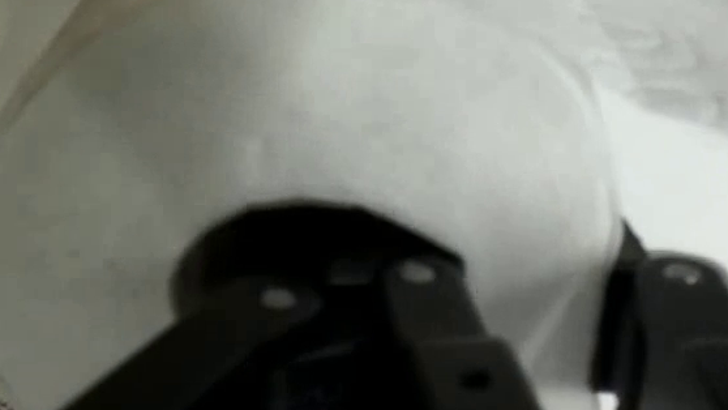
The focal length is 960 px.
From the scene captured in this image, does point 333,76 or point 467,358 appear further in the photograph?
point 333,76

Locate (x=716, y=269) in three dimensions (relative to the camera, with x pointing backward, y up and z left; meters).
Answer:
(-0.133, -0.009, -0.048)

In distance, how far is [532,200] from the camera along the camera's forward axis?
136 millimetres

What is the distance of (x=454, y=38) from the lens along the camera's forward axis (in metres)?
0.135

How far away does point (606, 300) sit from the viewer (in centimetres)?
14.8

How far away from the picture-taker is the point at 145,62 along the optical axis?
0.452ft

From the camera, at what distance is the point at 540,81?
13.5 cm

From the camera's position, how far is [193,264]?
143mm

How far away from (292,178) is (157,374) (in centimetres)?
3.9

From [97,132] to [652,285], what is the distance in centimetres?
8.2

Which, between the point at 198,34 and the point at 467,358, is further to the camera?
the point at 198,34

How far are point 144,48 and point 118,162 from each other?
17mm

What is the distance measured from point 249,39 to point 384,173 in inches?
1.07

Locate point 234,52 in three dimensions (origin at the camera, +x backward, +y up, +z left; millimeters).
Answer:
(-136, 22, 19)

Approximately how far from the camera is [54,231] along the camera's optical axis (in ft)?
0.471

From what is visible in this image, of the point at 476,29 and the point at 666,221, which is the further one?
the point at 666,221

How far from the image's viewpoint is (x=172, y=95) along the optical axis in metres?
0.138
